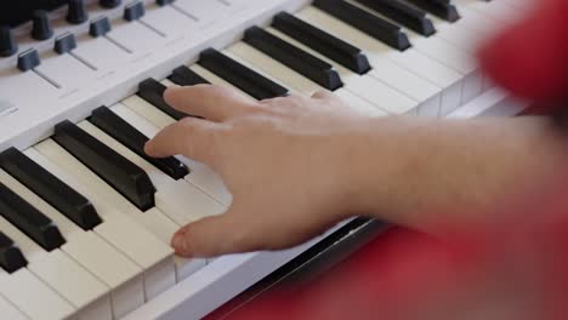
Q: What's the spatial distance between the white key at (113, 200) and the black key at (107, 164)?
A: 3.4 centimetres
Q: How long is it, the black key at (107, 164)?
A: 8.5 centimetres
Q: The length of the white key at (113, 200) is what?
A: 13.7 centimetres
